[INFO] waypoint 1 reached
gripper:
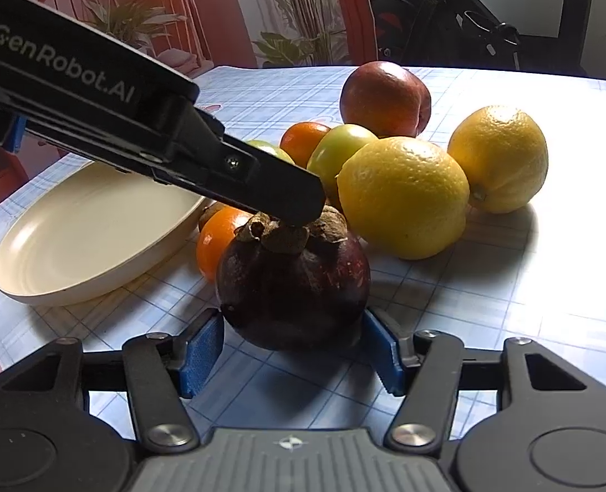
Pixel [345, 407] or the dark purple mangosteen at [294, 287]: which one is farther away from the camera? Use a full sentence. Between the dark purple mangosteen at [294, 287] and pixel [345, 407], the one that lies farther from the camera is pixel [345, 407].
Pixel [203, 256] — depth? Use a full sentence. Pixel [203, 256] appears at a camera distance of 191 millimeters.
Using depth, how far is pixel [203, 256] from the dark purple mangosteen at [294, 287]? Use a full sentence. Pixel [203, 256] and the dark purple mangosteen at [294, 287] sit about 85 millimeters from each other.
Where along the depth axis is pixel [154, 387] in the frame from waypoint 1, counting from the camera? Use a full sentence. Along the camera's viewing axis, pixel [154, 387] in the frame from waypoint 1 is 72 millimeters out.
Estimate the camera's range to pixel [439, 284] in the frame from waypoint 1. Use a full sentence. From the lens, pixel [439, 284] in the frame from waypoint 1 is about 193 millimeters away.
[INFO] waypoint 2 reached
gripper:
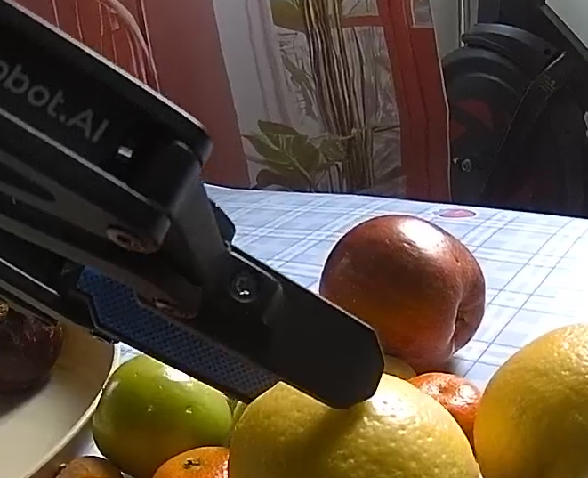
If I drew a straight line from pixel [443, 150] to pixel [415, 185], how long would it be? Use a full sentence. The actual distance between pixel [443, 150] and pixel [415, 185] is close to 86 millimeters.
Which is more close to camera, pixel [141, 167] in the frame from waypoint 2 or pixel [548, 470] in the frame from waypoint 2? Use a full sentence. Of pixel [141, 167] in the frame from waypoint 2 and pixel [548, 470] in the frame from waypoint 2, the camera is closer to pixel [141, 167] in the frame from waypoint 2.
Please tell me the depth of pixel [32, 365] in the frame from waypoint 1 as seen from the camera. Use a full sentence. The depth of pixel [32, 365] in the frame from waypoint 1 is 72 millimeters.
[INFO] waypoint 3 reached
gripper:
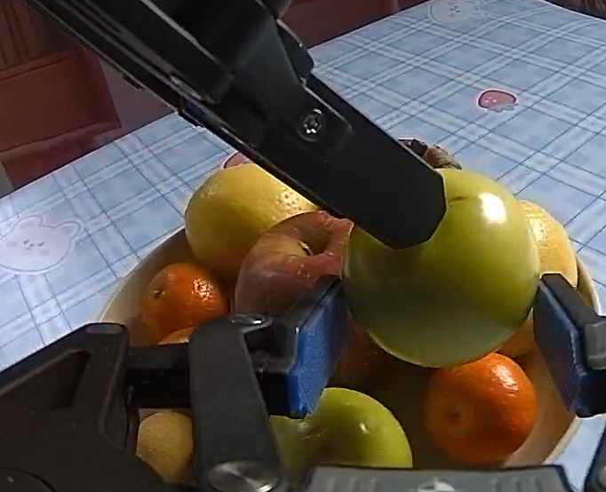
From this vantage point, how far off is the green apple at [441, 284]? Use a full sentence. The camera is separated from the green apple at [441, 284] by 121 millimeters.
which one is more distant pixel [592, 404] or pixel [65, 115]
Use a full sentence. Between pixel [592, 404] and pixel [65, 115], the object deeper in the scene is pixel [65, 115].
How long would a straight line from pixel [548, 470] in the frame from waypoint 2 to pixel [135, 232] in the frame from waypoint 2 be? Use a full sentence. Measured point to point, pixel [548, 470] in the frame from waypoint 2 and pixel [135, 232] in the frame from waypoint 2 are 114 millimeters apart.
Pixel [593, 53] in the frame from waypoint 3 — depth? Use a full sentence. The estimated depth of pixel [593, 53] in the frame from waypoint 3 from the camera is 410 millimeters.
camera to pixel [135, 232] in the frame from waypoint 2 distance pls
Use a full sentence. Pixel [135, 232] in the frame from waypoint 2 lies at roughly 103 millimeters from the camera.
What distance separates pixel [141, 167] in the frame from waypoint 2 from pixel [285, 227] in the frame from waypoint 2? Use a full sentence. As the crow flies, pixel [141, 167] in the frame from waypoint 2 to pixel [285, 227] in the frame from waypoint 2 is 362 millimeters.
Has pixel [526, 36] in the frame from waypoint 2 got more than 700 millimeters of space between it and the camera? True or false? true
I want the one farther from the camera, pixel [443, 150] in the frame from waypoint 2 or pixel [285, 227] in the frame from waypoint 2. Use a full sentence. Given pixel [443, 150] in the frame from waypoint 2 and pixel [285, 227] in the frame from waypoint 2, the farther one from the lens is pixel [443, 150] in the frame from waypoint 2.
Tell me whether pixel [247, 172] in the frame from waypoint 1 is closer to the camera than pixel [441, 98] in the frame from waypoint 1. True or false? true
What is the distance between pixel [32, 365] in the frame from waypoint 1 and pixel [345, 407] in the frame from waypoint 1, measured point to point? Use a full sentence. As the crow flies, pixel [32, 365] in the frame from waypoint 1 to pixel [345, 407] in the frame from waypoint 1 is 109 millimeters.
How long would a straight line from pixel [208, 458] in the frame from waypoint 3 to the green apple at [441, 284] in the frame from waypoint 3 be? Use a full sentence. As the crow flies, pixel [208, 458] in the frame from waypoint 3 to the green apple at [441, 284] in the frame from waypoint 3 is 65 millimeters.
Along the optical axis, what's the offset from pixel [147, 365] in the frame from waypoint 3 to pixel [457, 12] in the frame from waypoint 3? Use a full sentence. How much farther pixel [457, 12] in the frame from waypoint 3 is than pixel [147, 365] in the frame from waypoint 3 from the camera: 419 millimeters.
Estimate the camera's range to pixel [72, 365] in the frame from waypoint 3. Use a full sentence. From the lens, pixel [72, 365] in the frame from waypoint 3 is about 87 millimeters away.
